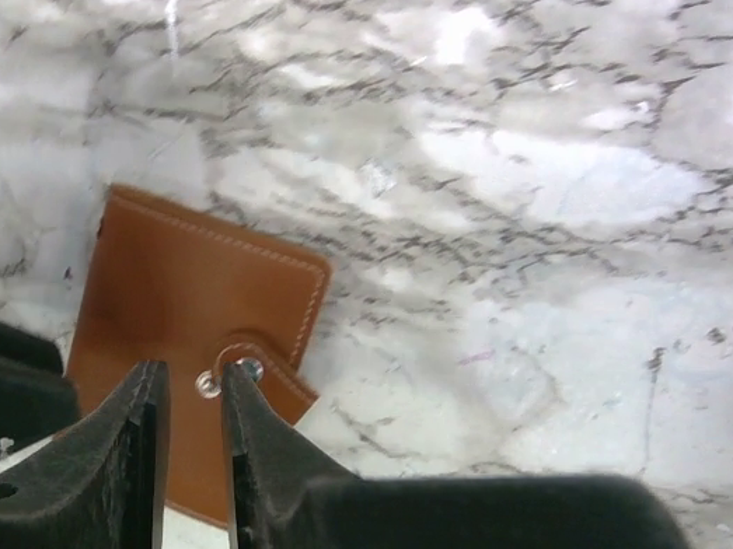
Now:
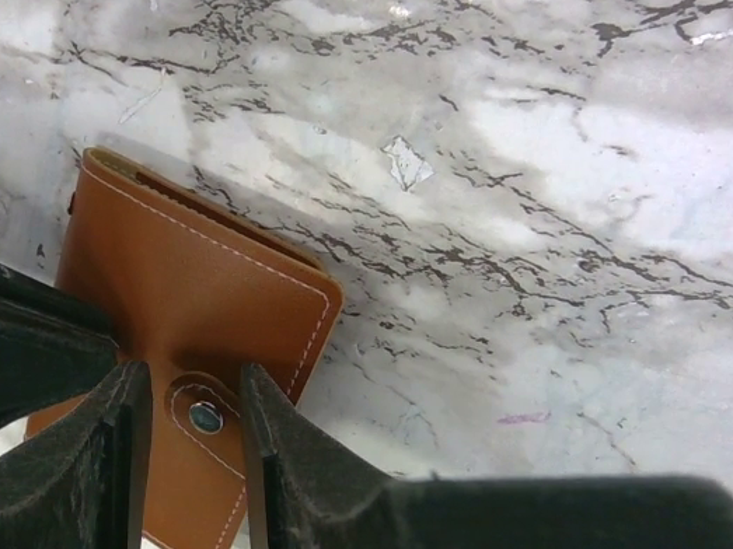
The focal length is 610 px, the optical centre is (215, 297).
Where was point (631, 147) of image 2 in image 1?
[524, 156]
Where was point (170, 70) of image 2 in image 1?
[190, 119]
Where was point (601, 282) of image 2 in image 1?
[517, 249]
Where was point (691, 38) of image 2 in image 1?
[551, 86]
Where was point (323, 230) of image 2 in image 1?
[318, 231]
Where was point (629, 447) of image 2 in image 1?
[549, 367]
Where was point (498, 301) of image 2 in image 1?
[449, 272]
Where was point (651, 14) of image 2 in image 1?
[526, 72]
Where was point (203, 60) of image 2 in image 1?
[218, 111]
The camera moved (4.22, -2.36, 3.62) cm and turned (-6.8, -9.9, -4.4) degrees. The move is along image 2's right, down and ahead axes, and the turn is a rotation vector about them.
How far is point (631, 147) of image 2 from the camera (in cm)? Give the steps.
In image 1: (524, 156)
Lens distortion: small
Without the rotation = (524, 156) rotated by (6.8, 9.9, 4.4) degrees = (701, 88)
Parallax in x = 701 - 631 = 70 px
Pixels from centre = 701 - 215 = 486 px
Depth = (focal length × move right - pixels from centre × move ahead) / parallax = (610 × 4.22 - 486 × 3.62) / 70 = (2574.2 - 1759.32) / 70 = 814.88 / 70 = 11.6 cm
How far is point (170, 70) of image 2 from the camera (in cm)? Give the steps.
In image 1: (190, 119)
Lens distortion: small
Without the rotation = (190, 119) rotated by (6.8, 9.9, 4.4) degrees = (315, 38)
Parallax in x = 315 - 170 = 145 px
Pixels from centre = 315 - 215 = 100 px
Depth = (focal length × move right - pixels from centre × move ahead) / parallax = (610 × 4.22 - 100 × 3.62) / 145 = (2574.2 - 362) / 145 = 2212.2 / 145 = 15.3 cm
